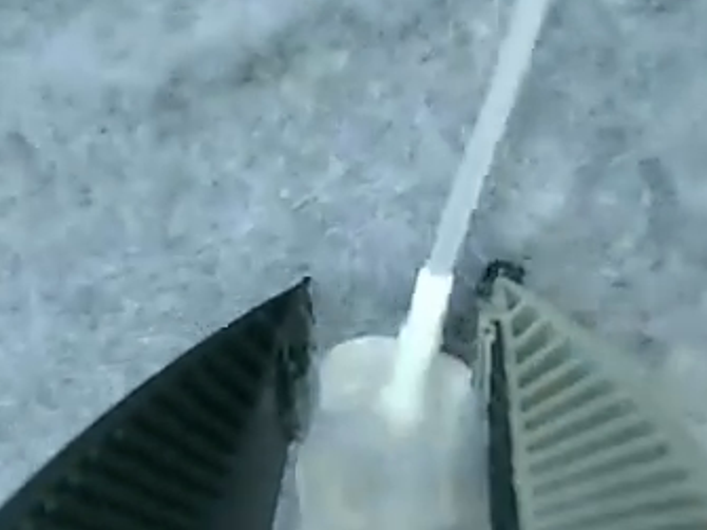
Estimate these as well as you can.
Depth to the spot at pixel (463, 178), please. About 4.4 inches
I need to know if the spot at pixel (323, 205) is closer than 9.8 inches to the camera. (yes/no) Yes
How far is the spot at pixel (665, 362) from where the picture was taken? About 5.0 inches
